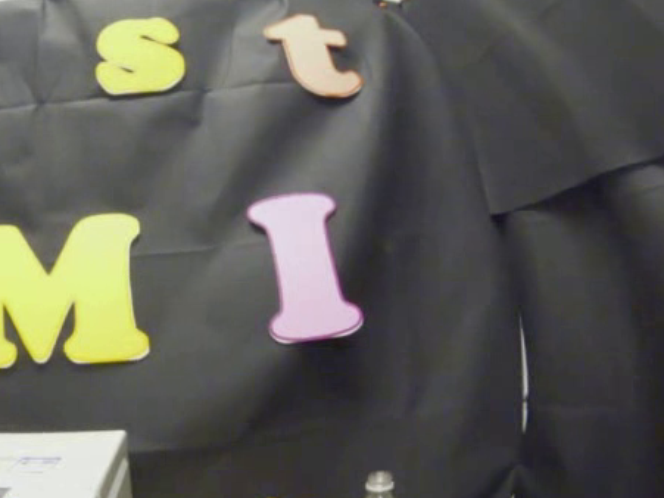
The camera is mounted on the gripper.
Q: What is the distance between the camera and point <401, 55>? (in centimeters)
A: I'd estimate 113.4 cm.
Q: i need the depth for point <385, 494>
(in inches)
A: 17.9 in or so.
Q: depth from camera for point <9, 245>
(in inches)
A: It's roughly 27.4 in from the lens.
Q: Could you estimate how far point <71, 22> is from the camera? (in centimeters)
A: I'd estimate 89.2 cm.
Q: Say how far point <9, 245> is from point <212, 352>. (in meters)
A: Looks like 0.432 m.
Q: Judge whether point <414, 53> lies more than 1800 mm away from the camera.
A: nope
